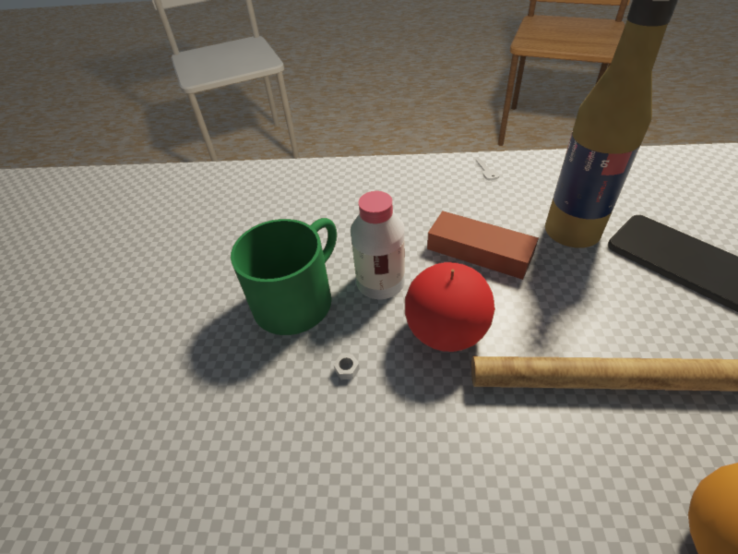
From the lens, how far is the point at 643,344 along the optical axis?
39.7cm

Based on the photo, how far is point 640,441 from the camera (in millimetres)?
341

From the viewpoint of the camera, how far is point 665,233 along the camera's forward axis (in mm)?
478

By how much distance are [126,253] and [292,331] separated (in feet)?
0.801

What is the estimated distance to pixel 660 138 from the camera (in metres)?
2.177

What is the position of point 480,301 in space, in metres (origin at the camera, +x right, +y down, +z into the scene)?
(0.089, 0.020, 0.362)

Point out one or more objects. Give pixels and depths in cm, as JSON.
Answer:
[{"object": "key", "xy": [487, 171], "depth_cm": 58.1}, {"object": "mug", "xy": [281, 258], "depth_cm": 46.0}, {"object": "bottle", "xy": [378, 246], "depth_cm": 39.8}]

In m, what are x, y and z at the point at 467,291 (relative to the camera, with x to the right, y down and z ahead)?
(0.079, 0.011, 0.361)

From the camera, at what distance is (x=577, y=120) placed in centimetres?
41.1

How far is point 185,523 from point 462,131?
7.541 feet

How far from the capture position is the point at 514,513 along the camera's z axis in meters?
0.313

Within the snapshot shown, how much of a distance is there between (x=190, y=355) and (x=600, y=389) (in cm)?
36.2

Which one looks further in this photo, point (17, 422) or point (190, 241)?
point (190, 241)

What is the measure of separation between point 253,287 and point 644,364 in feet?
1.062

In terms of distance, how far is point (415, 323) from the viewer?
37.5 cm

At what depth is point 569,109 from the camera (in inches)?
95.09

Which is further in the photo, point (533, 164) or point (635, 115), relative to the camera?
point (533, 164)

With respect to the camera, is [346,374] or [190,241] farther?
[190,241]
